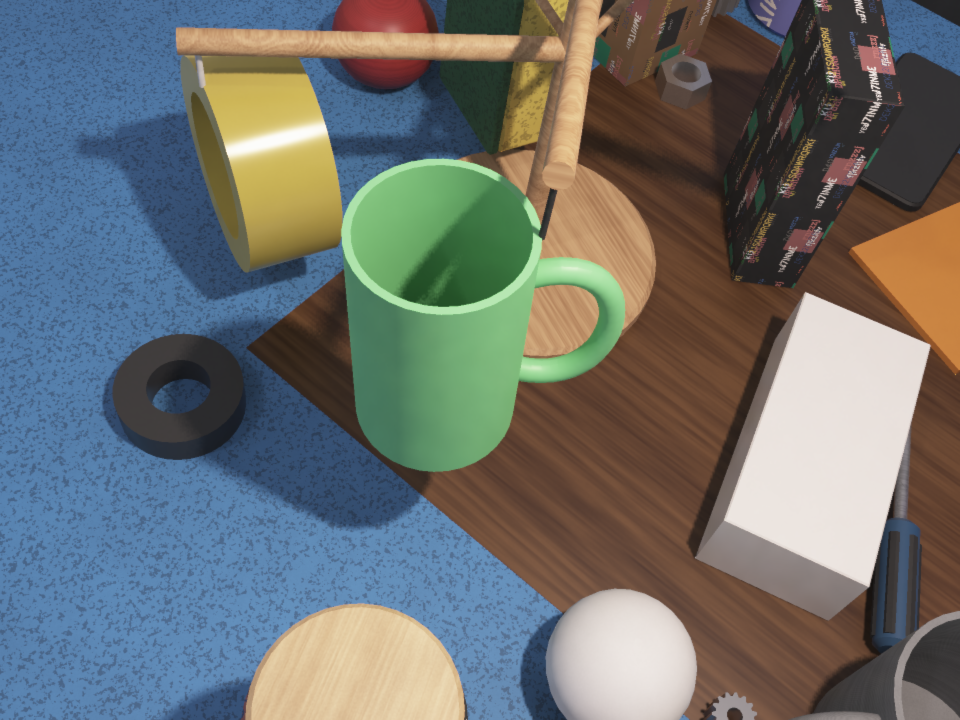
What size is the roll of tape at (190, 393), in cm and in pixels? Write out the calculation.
Physical size ≈ 6.3 cm
Opposite edges: (117, 412), (243, 381)
Size in the image = √((243 − 117)² + (412 − 381)²) = 130 px
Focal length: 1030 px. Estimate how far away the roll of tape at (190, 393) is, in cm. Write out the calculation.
Distance = focal length × physical size ÷ size in the image = 1030 × 6.3 ÷ 130 = 49.9 cm
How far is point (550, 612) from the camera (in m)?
0.506
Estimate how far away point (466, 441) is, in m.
0.406
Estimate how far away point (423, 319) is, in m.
0.332
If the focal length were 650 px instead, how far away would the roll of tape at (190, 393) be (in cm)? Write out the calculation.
Distance = focal length × physical size ÷ size in the image = 650 × 6.3 ÷ 130 = 31.5 cm
